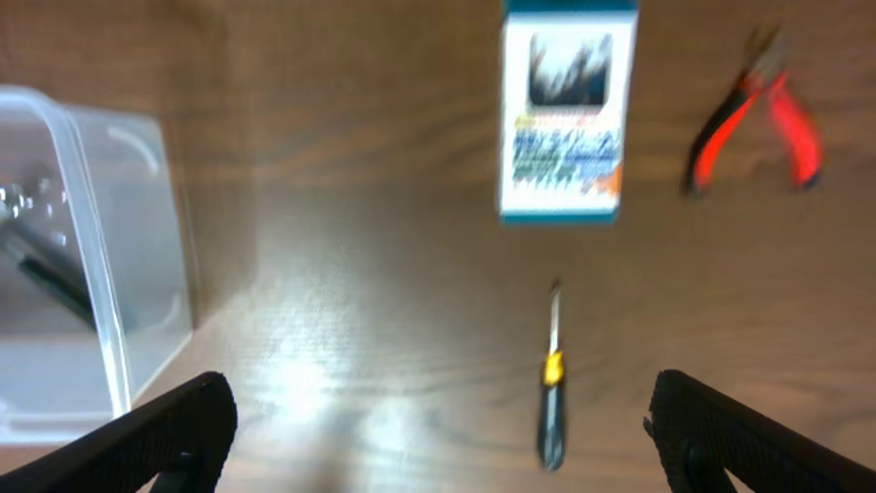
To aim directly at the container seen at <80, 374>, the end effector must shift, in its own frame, down.
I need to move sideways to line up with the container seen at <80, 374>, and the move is 277 mm to the left.
